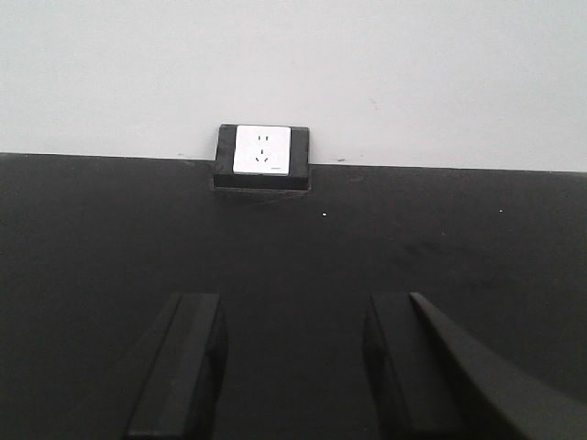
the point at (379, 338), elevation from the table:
29.0 cm
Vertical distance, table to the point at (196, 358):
29.2 cm
